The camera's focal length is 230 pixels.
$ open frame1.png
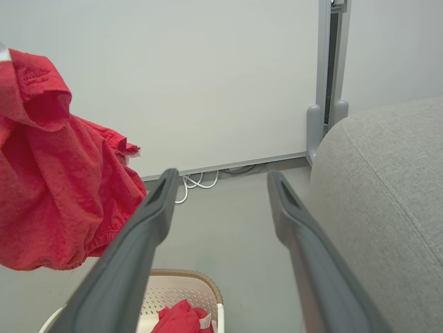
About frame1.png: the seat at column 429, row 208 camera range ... 202mm
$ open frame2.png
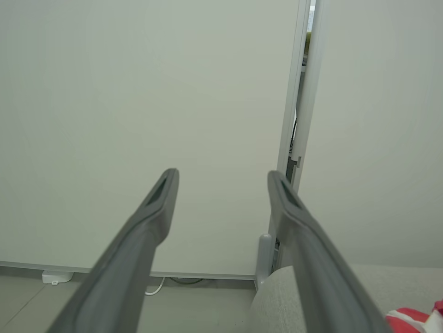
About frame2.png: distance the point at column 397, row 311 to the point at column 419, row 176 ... 584mm
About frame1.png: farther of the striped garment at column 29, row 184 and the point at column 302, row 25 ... the point at column 302, row 25
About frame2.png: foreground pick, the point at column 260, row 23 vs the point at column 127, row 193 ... the point at column 260, row 23
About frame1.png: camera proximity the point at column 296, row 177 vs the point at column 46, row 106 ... the point at column 46, row 106
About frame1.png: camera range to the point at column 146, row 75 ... 609mm
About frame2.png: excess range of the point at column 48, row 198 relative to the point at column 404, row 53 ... 112mm
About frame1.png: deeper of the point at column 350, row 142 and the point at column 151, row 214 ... the point at column 350, row 142
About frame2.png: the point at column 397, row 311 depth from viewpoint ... 263mm
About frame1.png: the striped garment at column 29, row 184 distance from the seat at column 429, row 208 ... 361mm
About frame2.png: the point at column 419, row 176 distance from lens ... 668mm
